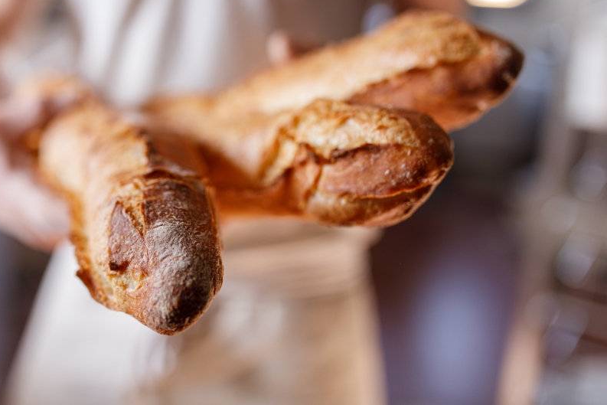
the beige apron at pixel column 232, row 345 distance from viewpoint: 825 millimeters.
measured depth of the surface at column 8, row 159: 551 millimeters.
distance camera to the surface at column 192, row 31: 814 millimeters.
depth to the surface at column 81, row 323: 857 millimeters.
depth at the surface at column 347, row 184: 391 millimeters.
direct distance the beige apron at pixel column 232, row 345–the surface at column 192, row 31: 316 millimeters.
